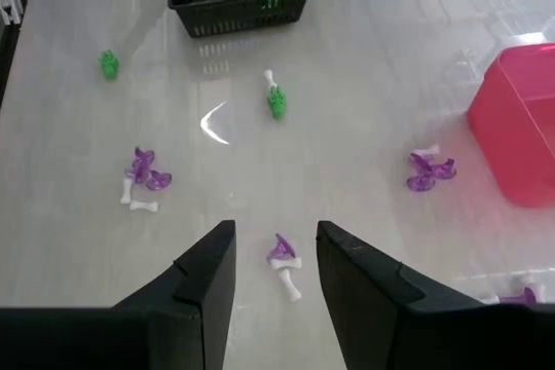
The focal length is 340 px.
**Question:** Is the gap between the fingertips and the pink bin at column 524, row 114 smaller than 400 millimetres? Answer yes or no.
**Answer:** yes

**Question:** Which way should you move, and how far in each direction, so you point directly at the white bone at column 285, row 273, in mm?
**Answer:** right by 15 millimetres, down by 105 millimetres

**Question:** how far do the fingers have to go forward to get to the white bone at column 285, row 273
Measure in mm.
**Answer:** 127 millimetres

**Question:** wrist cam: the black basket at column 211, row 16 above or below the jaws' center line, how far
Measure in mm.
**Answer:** up by 97 millimetres

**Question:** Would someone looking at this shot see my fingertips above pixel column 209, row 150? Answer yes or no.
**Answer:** no

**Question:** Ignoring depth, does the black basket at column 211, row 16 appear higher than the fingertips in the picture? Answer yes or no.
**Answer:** yes

